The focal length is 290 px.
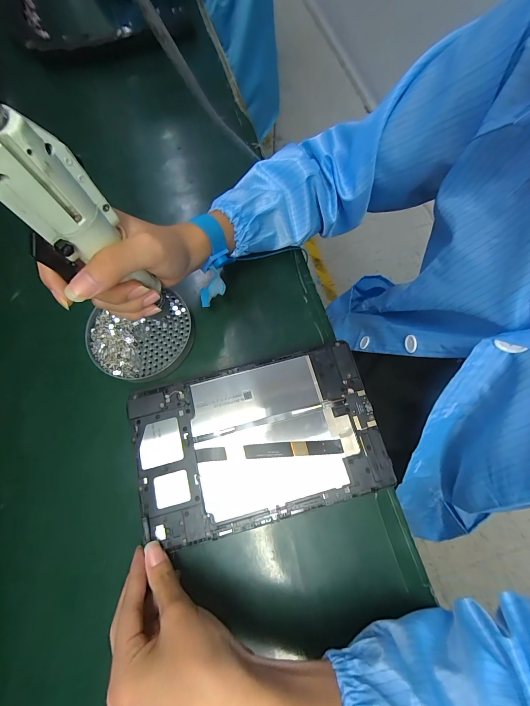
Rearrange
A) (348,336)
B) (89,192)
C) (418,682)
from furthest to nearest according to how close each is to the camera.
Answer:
(348,336)
(418,682)
(89,192)

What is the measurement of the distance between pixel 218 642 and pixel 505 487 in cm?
25.0

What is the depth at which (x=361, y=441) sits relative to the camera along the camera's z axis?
288mm

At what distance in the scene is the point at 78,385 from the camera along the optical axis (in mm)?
330

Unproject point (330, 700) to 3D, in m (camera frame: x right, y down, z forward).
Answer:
(0.043, 0.225, 0.192)

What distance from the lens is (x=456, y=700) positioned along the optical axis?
0.19 metres

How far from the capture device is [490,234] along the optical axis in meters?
0.21

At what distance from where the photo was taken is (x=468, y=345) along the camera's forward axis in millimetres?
255

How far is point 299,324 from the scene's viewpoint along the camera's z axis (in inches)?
13.53

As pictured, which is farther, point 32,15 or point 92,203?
point 32,15

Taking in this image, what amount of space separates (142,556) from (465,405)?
1.066 ft

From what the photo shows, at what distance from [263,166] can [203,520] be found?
0.36 meters

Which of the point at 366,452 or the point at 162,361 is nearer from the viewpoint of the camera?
the point at 366,452

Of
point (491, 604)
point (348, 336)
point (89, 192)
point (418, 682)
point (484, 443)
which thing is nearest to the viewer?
point (89, 192)

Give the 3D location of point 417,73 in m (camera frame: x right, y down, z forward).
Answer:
(0.133, -0.243, 0.250)

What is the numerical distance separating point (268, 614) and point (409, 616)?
122 millimetres

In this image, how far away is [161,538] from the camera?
0.870ft

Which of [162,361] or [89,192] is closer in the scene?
[89,192]

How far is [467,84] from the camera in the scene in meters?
0.21

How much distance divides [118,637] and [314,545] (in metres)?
0.17

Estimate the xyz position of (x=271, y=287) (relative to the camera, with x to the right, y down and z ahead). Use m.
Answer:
(0.008, -0.081, 0.356)

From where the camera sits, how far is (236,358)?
325 millimetres

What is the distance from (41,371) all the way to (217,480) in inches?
9.85
